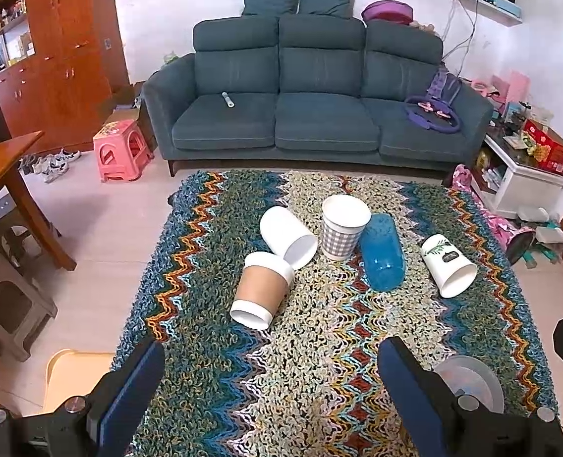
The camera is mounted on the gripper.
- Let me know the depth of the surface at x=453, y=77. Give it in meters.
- Measured from the camera, the surface at x=453, y=77 is 1.629 meters away.
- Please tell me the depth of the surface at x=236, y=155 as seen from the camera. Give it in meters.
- From where the picture was taken, the surface at x=236, y=155 is about 1.625 meters away.
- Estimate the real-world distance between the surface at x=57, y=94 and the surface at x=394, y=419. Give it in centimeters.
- The direct distance between the surface at x=57, y=94 and the surface at x=394, y=419 works out to 278.1 centimeters.
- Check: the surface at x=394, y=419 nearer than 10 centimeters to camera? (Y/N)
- N
